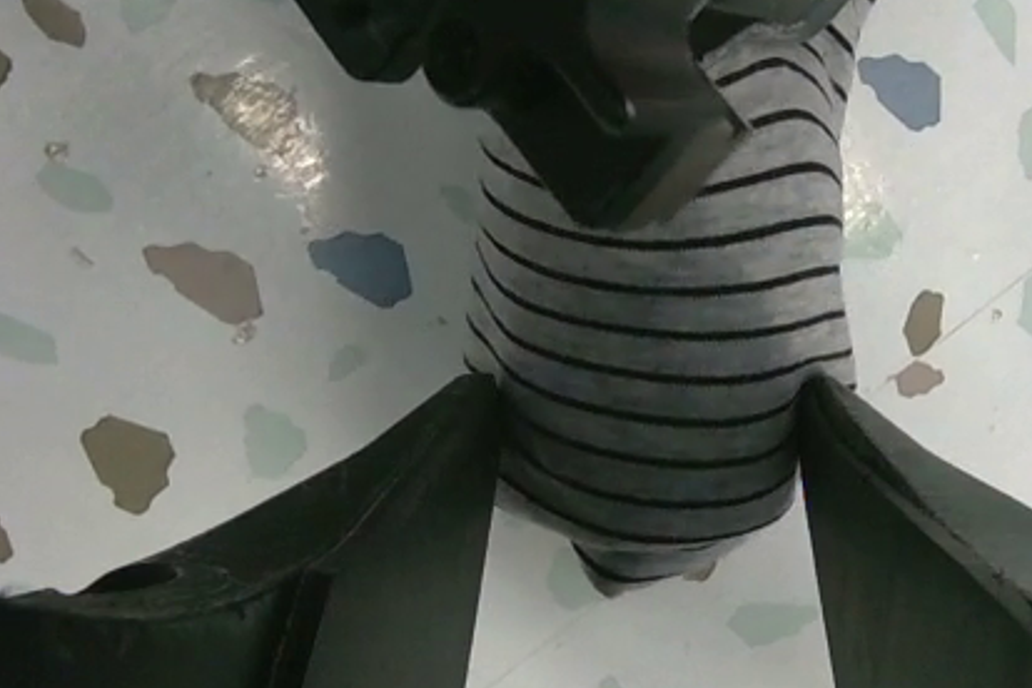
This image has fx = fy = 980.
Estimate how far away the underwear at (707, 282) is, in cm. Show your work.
Physical span ≈ 5.3 cm
Opposite edges: (474, 269), (840, 290)
Span in pixels = √((840 − 474)² + (290 − 269)²) = 367 px
Distance from the camera = focal length × physical span / span in pixels = 980 × 5.3 / 367 = 14.2 cm
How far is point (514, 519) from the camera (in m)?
0.20
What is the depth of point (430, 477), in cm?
10.4
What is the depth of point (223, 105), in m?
0.16
